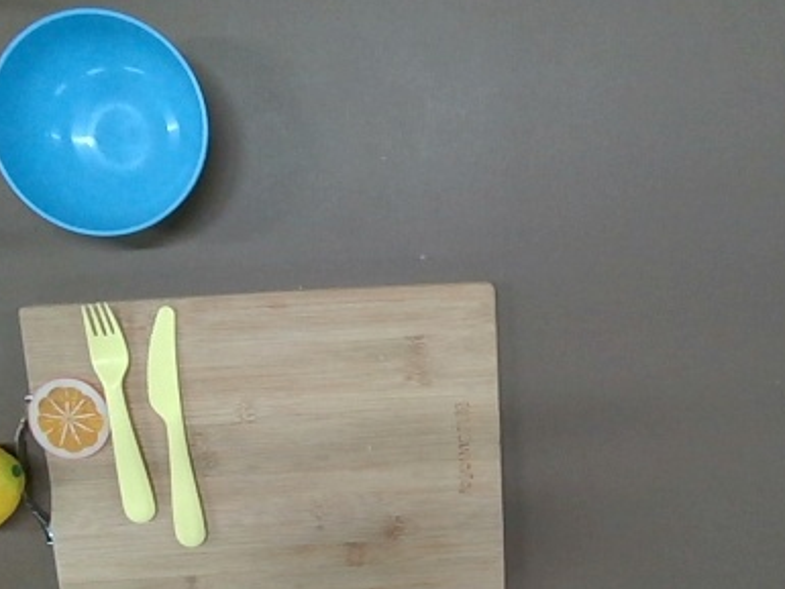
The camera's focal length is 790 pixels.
Query: Swinging the camera to the left, is the orange at (68,410) lost from view earlier or later than the middle of the current shot?
Result: Later.
Query: In a largest-first ranking, would it be wrong to place the blue bowl at (94,106) ahead of the orange at (68,410)?
Result: No.
Query: Which side of centre would the blue bowl at (94,106) appear on in a copy of this photo wrongly mirrored left-to-right once, left or right?
Result: Right.
